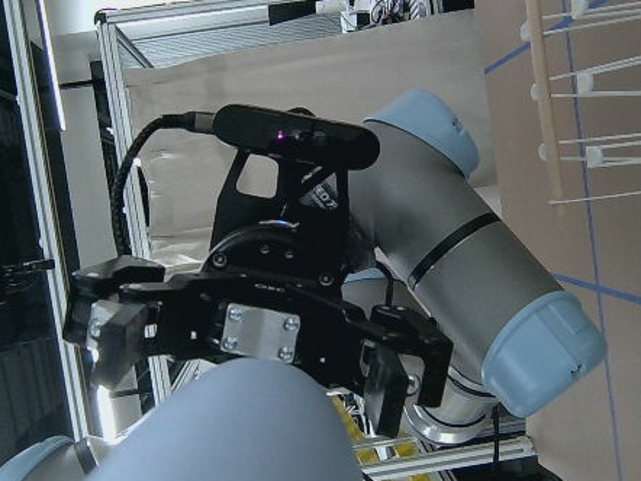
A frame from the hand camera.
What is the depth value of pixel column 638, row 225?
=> The estimated depth of pixel column 638, row 225 from the camera is 86.9cm.
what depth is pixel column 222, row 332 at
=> The range from the camera to pixel column 222, row 332 is 31.2cm.
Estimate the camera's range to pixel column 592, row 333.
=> The z-distance from the camera to pixel column 592, row 333 is 40.2cm.
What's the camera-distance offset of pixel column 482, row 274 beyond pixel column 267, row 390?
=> The distance from the camera to pixel column 482, row 274 exceeds that to pixel column 267, row 390 by 23.0cm.
